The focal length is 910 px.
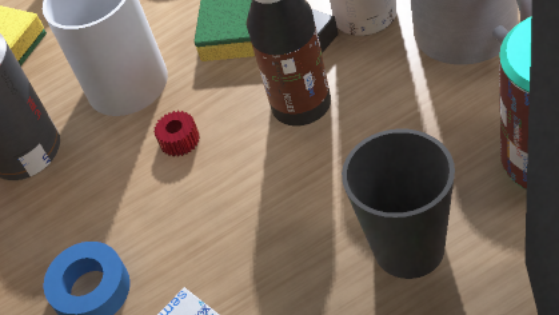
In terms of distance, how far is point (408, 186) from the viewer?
0.627 meters

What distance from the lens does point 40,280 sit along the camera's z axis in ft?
2.236

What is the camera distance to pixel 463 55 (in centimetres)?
72.7

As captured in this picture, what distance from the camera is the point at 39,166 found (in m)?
0.740

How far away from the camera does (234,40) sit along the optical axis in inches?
30.24

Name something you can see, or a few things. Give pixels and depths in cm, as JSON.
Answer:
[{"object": "bottle", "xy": [286, 46], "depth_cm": 65.9}]

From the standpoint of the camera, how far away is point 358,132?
71.3cm

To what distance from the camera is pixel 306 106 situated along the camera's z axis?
0.711 meters

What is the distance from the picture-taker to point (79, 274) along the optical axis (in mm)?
675
